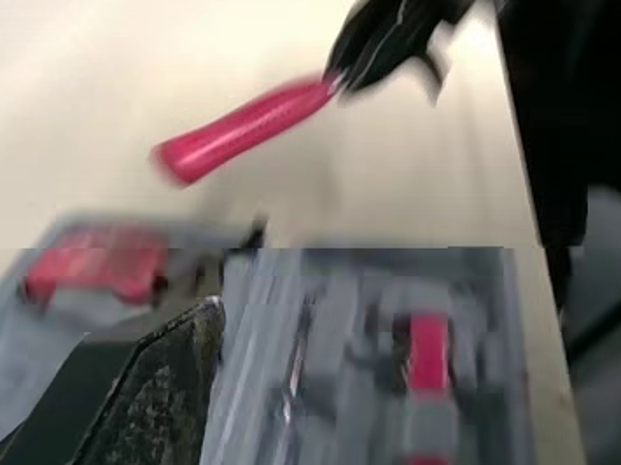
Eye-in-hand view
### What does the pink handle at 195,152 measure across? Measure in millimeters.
Roughly 18mm.

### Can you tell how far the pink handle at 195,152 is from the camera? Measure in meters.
Approximately 0.280m.

